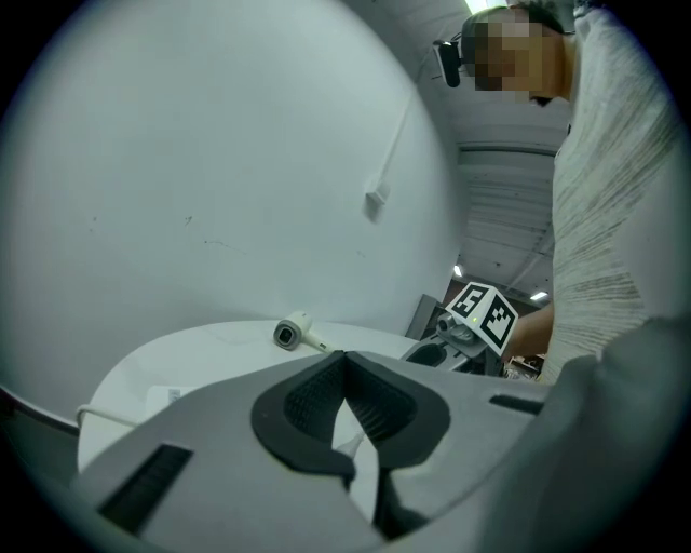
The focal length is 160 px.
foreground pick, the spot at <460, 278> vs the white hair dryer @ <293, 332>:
The white hair dryer @ <293, 332>.
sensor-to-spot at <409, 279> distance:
110 cm.
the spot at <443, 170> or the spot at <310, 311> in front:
The spot at <310, 311>.
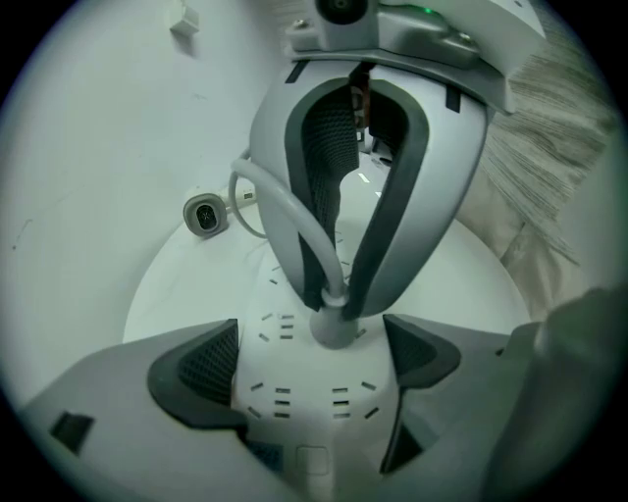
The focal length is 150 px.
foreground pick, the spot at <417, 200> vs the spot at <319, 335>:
The spot at <417, 200>.
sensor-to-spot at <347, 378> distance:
6 cm.
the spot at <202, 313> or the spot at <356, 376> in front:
The spot at <356, 376>.
